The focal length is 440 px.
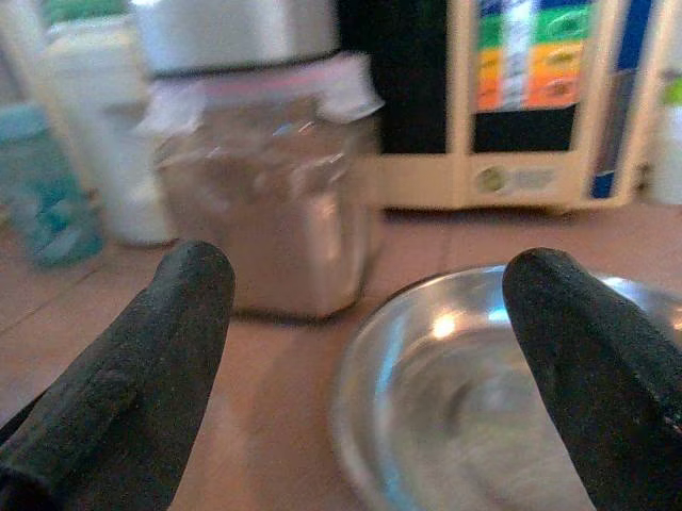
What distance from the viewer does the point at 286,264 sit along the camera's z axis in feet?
0.769

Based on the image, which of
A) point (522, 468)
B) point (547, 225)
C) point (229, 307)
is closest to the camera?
point (229, 307)

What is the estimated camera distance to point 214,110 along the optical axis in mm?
205

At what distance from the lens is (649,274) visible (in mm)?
272

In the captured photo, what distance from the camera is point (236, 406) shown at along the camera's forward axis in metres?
0.211

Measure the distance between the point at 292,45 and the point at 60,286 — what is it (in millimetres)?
259

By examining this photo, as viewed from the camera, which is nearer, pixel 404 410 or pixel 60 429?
pixel 60 429

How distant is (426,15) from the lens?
0.278m

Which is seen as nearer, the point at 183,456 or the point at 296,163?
the point at 183,456

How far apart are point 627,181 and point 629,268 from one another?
2.58 inches

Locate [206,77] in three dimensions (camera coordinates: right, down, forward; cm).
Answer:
(-6.3, -8.3, 19.8)

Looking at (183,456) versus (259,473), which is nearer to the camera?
(183,456)

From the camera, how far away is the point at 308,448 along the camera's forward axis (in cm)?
18.6

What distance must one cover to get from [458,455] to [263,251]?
137 mm

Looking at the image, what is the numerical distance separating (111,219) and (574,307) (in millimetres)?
377

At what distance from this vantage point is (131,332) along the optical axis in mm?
66

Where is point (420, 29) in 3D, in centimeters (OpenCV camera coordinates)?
(5.1, -15.0, 28.2)

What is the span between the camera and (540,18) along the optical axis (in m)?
0.264

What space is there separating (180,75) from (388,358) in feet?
0.541

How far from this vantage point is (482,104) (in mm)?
294

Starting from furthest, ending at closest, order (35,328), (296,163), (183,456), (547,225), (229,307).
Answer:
1. (547,225)
2. (35,328)
3. (296,163)
4. (229,307)
5. (183,456)

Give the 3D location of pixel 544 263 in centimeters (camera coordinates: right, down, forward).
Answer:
(4.2, 0.2, 8.9)

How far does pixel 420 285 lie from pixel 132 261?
9.68 inches
